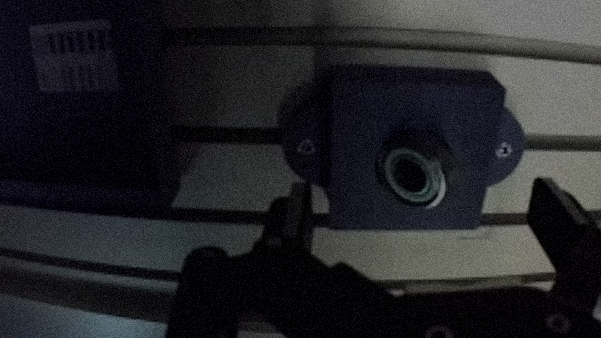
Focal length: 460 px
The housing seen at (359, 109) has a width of 8 cm.
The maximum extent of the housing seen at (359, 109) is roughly 12 cm.
